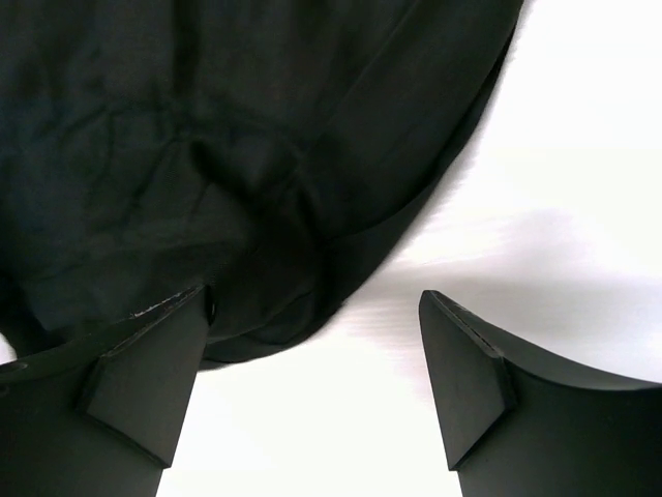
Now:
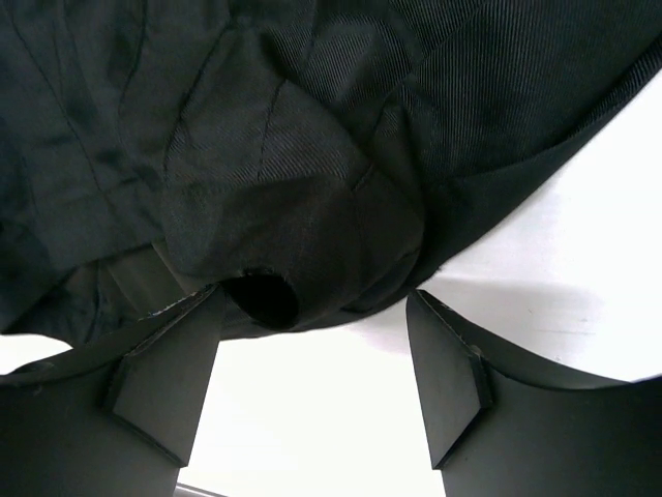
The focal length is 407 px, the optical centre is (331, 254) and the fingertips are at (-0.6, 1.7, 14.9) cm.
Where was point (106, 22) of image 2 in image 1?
[81, 147]
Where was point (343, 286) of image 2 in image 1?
[245, 319]
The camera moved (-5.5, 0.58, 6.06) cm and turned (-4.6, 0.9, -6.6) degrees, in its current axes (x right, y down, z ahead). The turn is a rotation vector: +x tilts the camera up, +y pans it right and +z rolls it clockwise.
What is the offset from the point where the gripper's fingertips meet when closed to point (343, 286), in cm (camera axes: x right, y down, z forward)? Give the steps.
In image 1: (245, 319)
Lens distortion: small
Corrected for the turn = (245, 319) rotated by (4.6, -0.9, 6.6) degrees = (234, 275)
Disparity in x = 234 - 343 = -109 px
Pixels from centre = 234 - 331 = -97 px
Depth = (focal length * move right - pixels from centre * move ahead) / disparity = (407 * (-5.5) - (-97) * 6.06) / (-109) = (-2238.5 - (-587.82)) / (-109) = -1650.68 / (-109) = 15.1 cm
Right of the camera = (x - centre x) * depth / focal length = (343 - 331) * 15.1 / 407 = 0.4 cm
Down from the camera = (y - centre y) * depth / focal length = (286 - 254) * 15.1 / 407 = 1.2 cm
Offset = (right, down, depth) - fingertips = (0.4, 1.2, 15.1) - (-0.6, 1.7, 14.9) = (1.0, -0.5, 0.2) cm
Would the fingertips close on that exact spot? yes
